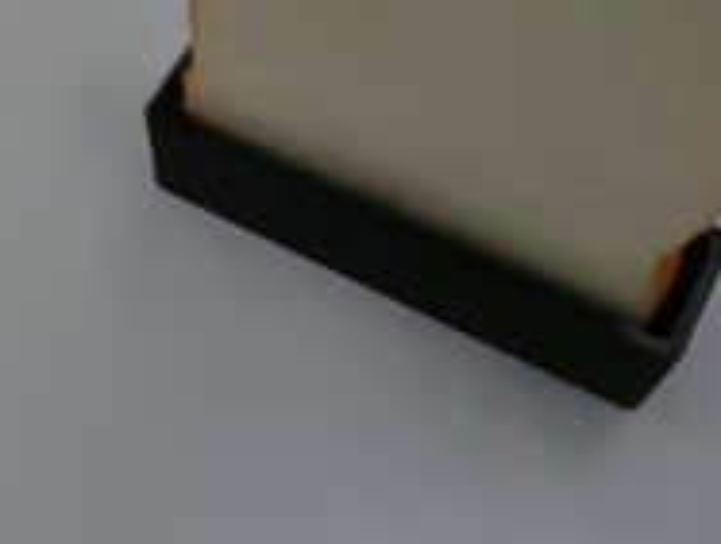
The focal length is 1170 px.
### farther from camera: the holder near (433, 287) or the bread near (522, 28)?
holder

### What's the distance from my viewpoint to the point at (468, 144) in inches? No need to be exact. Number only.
13

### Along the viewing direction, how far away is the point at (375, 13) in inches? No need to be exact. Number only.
12

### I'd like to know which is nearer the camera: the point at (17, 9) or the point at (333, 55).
point at (333, 55)

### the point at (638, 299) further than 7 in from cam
yes

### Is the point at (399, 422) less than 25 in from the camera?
yes

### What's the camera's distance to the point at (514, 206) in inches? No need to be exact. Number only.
13

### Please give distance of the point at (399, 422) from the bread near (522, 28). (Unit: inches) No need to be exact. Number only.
5

